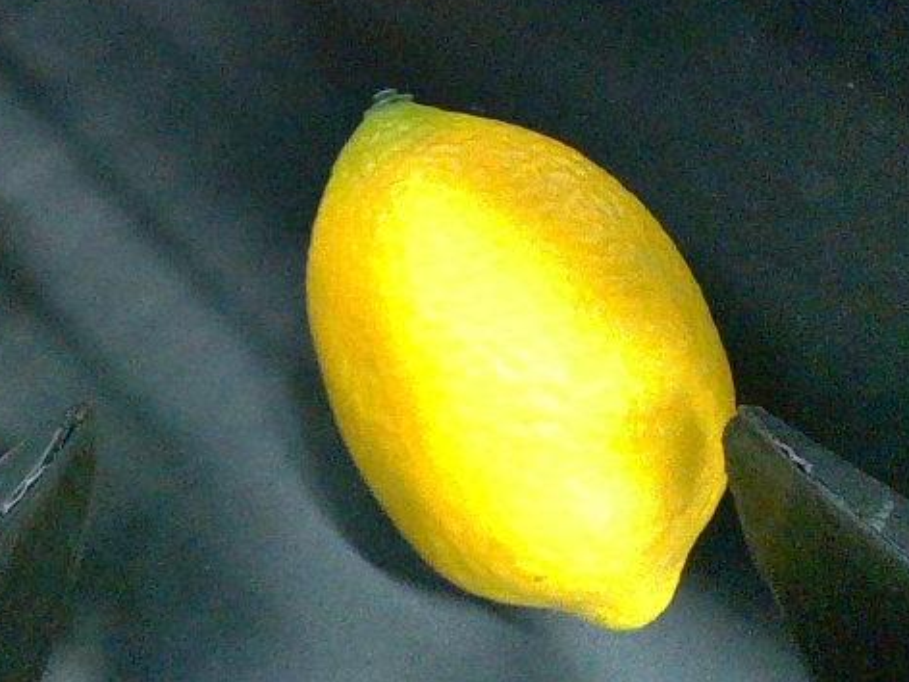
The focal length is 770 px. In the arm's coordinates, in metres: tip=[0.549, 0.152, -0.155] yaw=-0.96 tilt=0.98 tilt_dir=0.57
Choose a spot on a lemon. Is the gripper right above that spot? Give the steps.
Lemon: at (517, 357)
Going straight down, the gripper lands at: (391, 451)
Offset right in the image ≈ 0.016 m
Offset up in the image ≈ 0.011 m
Image right, in the arm's axes = (cos(yaw), sin(yaw)) = (cos(-0.96), sin(-0.96)) = (0.574, -0.819)
Image up, in the arm's axes = (-sin(yaw), cos(yaw)) = (0.819, 0.574)
Move = offset right * image right + offset up * image up = 0.016 * (0.574, -0.819) + 0.011 * (0.819, 0.574) = (0.018, -0.007) m
Goal = tip + move = (0.549, 0.152) + (0.018, -0.007) = (0.567, 0.145) m
Length of the move = sqrt(0.018^2 + (-0.007)^2) = 0.019 m
Lined up (within 0.02 m)? 0.019 < 0.02, so yes
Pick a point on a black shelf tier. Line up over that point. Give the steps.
Black shelf tier: at (114, 176)
Going straight down, the gripper lands at: (391, 451)
Offset right in the image ≈ -0.059 m
Offset up in the image ≈ 0.074 m
Image right, in the arm's axes = (cos(yaw), sin(yaw)) = (cos(-0.96), sin(-0.96)) = (0.574, -0.819)
Image up, in the arm's axes = (-sin(yaw), cos(yaw)) = (0.819, 0.574)
Move = offset right * image right + offset up * image up = -0.059 * (0.574, -0.819) + 0.074 * (0.819, 0.574) = (0.027, 0.091) m
Goal = tip + move = (0.549, 0.152) + (0.027, 0.091) = (0.576, 0.243) m
Length of the move = sqrt(0.027^2 + 0.091^2) = 0.095 m
Lined up to begin with (within 0.02 m)? 0.095 >= 0.02, so no
